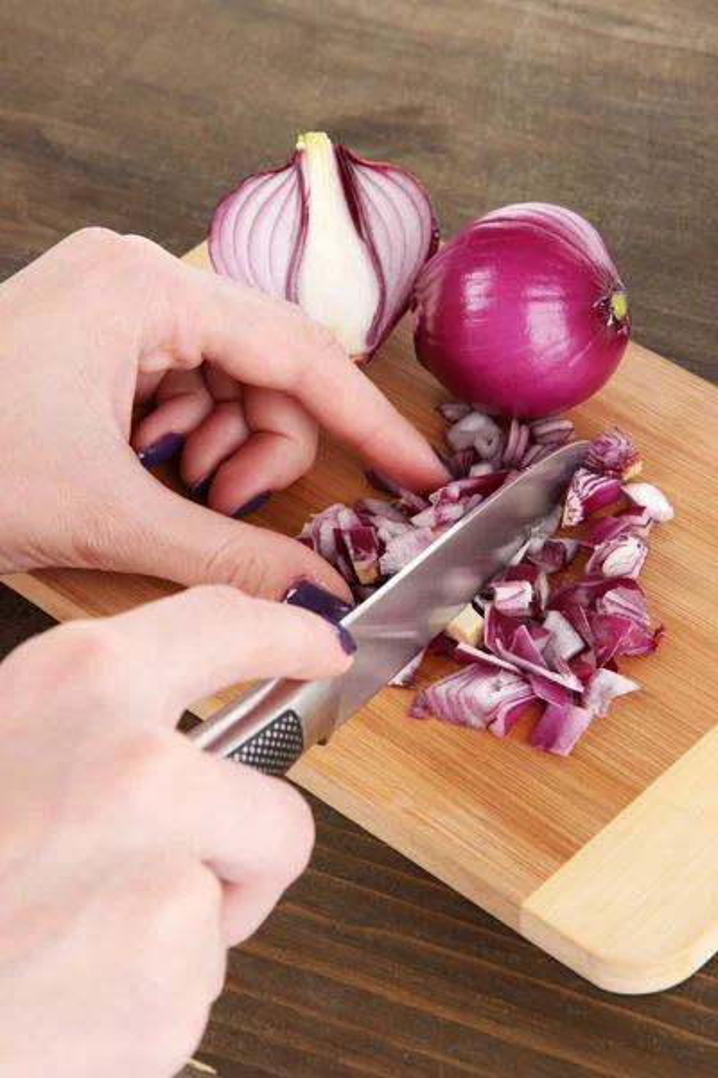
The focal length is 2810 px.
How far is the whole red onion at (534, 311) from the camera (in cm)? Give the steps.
Edge pixels: (525, 202), (523, 420)
Actual size: about 6.1 cm
Size in pixels = sqrt((525 - 523)^2 + (420 - 202)^2) = 218 px
Depth = focal length * actual size / size in pixels = 2810 * 6.1 / 218 = 78.6 cm
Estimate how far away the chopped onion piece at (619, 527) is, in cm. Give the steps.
Edge pixels: (578, 537), (651, 518)
Actual size: about 2.1 cm
Size in pixels = sqrt((651 - 578)^2 + (537 - 518)^2) = 75 px
Depth = focal length * actual size / size in pixels = 2810 * 2.1 / 75 = 78.7 cm
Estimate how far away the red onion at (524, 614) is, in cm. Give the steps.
Edge pixels: (439, 410), (648, 654)
Actual size: about 8.8 cm
Size in pixels = sqrt((648 - 439)^2 + (654 - 410)^2) = 321 px
Depth = focal length * actual size / size in pixels = 2810 * 8.8 / 321 = 77.0 cm
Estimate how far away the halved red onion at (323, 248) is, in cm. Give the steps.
Edge pixels: (222, 199), (403, 314)
Actual size: about 6.3 cm
Size in pixels = sqrt((403 - 222)^2 + (314 - 199)^2) = 214 px
Depth = focal length * actual size / size in pixels = 2810 * 6.3 / 214 = 82.7 cm
